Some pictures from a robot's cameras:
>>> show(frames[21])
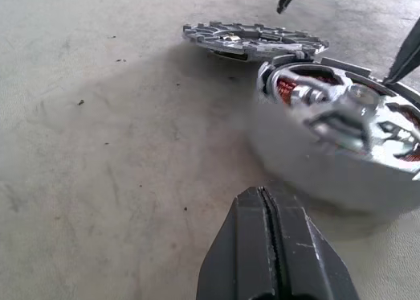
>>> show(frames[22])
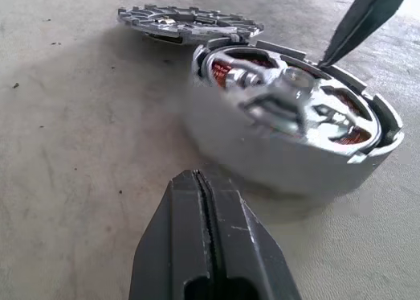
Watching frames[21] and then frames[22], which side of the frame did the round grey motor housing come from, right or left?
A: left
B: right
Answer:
B
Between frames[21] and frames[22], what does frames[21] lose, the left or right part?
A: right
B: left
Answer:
A
